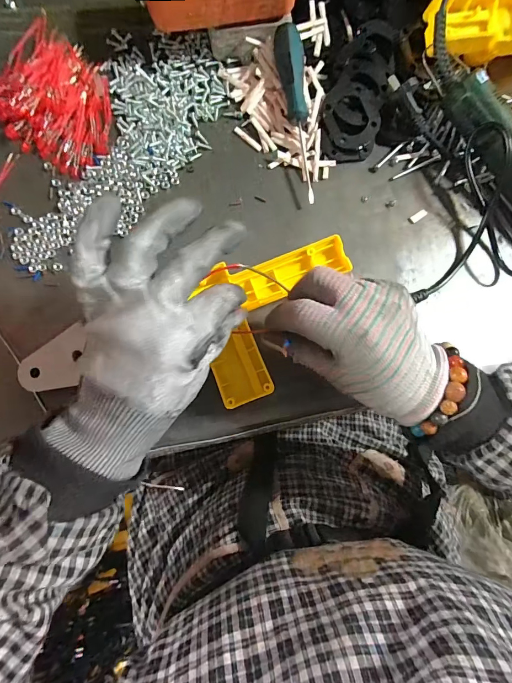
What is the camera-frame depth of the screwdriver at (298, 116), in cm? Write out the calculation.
Edges: (289, 22), (309, 202)
True size across the line of sight ≈ 16.8 cm
Size in pixels = √((309 − 289)² + (202 − 22)²) = 181 px
Focal length ≈ 350 px
Distance = focal length × true size ÷ size in pixels = 350 × 16.8 ÷ 181 = 32.5 cm
